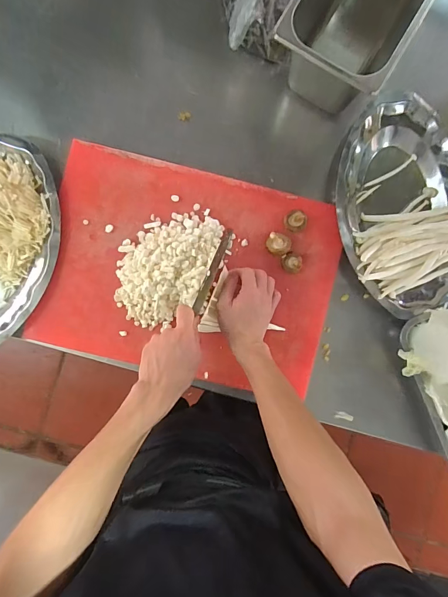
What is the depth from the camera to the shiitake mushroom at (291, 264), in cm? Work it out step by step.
Edges: (280, 263), (302, 263)
Real size across the line of sight ≈ 3.8 cm
Apparent size = 302 - 280 = 22 px
Focal length ≈ 340 px
Depth = focal length * real size / apparent size = 340 * 3.8 / 22 = 58.7 cm
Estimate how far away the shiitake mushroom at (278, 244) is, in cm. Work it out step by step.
Edges: (265, 244), (291, 244)
Real size across the line of sight ≈ 4.5 cm
Apparent size = 291 - 265 = 26 px
Depth = focal length * real size / apparent size = 340 * 4.5 / 26 = 58.8 cm
